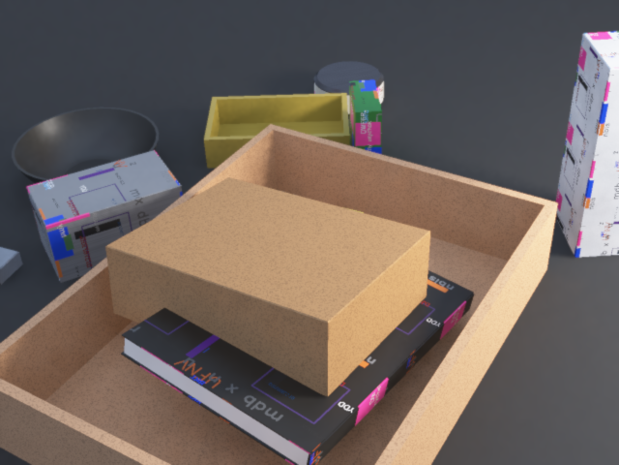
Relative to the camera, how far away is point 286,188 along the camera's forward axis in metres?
0.92

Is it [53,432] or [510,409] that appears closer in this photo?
[53,432]

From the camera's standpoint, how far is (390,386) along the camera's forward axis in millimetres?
636

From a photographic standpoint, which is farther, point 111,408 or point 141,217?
point 141,217

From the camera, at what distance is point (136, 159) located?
861 millimetres

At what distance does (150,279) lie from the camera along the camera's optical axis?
651 millimetres

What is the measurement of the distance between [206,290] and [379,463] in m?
0.17

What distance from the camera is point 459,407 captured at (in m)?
0.66

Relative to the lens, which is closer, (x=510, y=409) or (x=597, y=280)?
(x=510, y=409)

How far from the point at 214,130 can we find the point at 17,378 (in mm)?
416

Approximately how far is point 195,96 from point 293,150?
0.27 meters

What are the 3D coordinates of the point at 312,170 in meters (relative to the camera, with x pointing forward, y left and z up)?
(0.883, -0.003, 0.063)

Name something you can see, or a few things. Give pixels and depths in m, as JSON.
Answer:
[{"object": "box", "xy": [99, 209], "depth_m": 0.794}]

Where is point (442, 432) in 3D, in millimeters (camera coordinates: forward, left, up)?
(637, -97, -146)

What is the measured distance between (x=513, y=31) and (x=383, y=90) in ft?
0.90

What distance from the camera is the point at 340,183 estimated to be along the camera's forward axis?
873 millimetres

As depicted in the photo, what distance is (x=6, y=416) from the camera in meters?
0.62

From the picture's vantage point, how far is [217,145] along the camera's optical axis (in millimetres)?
951
